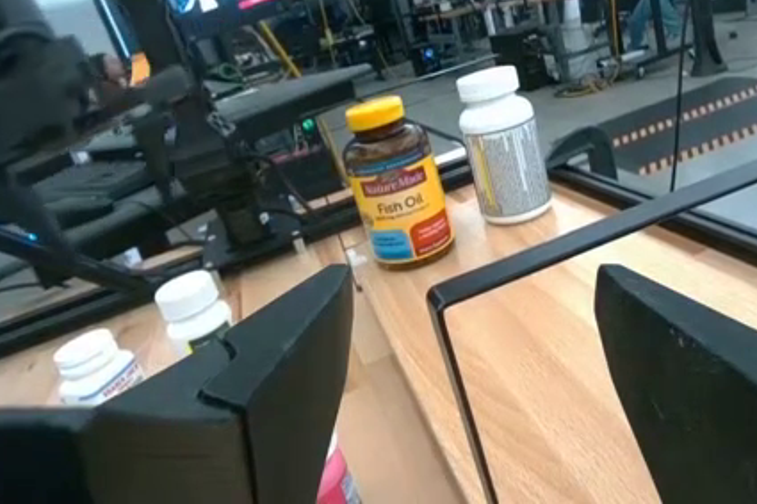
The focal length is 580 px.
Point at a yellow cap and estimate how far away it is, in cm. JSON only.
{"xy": [378, 113], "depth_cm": 46.2}
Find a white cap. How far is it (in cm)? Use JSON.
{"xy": [492, 82], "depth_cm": 49.8}
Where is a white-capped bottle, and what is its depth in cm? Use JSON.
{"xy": [100, 371], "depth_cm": 28.3}
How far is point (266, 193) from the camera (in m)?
0.769
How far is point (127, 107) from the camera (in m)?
0.415
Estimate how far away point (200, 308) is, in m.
0.288
